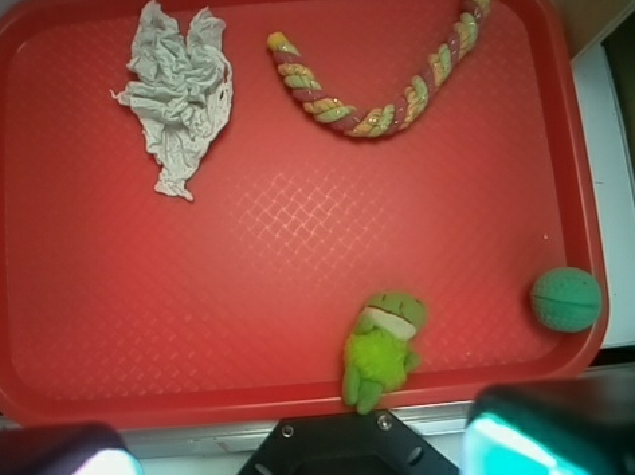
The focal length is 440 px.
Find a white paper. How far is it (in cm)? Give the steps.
Location: (177, 95)
Edges: (130, 81), (229, 117)
Size in pixels = √((229 − 130)² + (117 − 81)²) = 105 px
Actual size ≈ 7.2 cm
Depth = focal length × actual size ÷ size in pixels = 440 × 7.2 ÷ 105 = 30.2 cm
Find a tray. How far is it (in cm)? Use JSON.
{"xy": [305, 234], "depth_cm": 29.1}
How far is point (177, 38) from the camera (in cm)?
29.5
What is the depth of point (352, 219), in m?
0.292
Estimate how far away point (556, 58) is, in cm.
28.2
